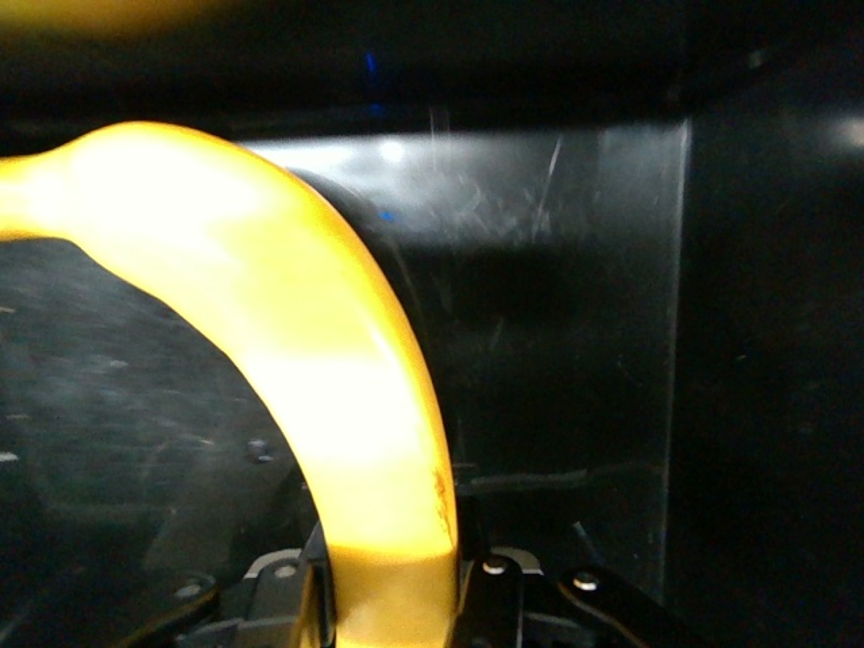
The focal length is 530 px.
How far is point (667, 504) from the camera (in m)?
0.20
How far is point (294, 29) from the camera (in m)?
0.12
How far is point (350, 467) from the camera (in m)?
0.11
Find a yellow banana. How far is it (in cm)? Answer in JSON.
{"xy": [205, 226], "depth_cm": 9.6}
